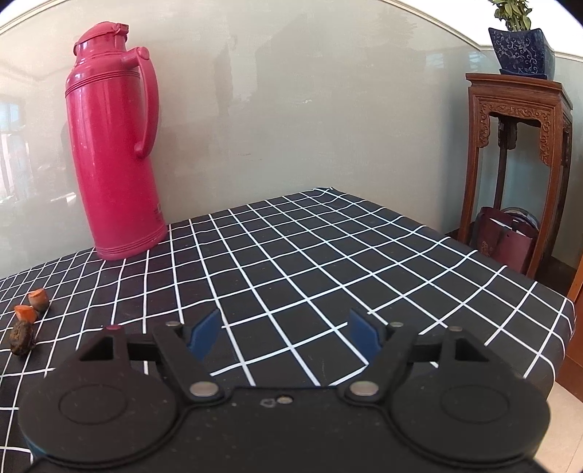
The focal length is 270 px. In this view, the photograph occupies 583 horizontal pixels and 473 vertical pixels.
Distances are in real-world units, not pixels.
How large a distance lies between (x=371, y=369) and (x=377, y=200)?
0.68 m

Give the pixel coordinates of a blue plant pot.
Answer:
(521,51)

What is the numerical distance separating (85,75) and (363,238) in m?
0.46

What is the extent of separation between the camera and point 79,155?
0.30 m

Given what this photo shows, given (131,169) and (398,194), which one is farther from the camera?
(398,194)

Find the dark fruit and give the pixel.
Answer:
(22,338)

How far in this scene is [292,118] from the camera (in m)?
0.51

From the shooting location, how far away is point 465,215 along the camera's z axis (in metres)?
0.71

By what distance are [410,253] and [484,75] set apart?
0.65 meters

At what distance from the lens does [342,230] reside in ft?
1.24

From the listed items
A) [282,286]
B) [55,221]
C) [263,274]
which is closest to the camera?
[282,286]

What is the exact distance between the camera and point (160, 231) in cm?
39.9

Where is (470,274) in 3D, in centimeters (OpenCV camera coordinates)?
(19.5, 2.9, 23.8)

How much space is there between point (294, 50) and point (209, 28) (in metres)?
0.18

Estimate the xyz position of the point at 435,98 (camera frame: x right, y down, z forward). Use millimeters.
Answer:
(463, -463, 652)

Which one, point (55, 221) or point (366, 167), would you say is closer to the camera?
point (55, 221)

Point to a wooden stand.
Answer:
(555, 161)

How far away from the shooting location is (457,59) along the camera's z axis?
2.101 feet

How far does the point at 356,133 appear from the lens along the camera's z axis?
23.13 inches

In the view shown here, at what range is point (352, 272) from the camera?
0.914 ft
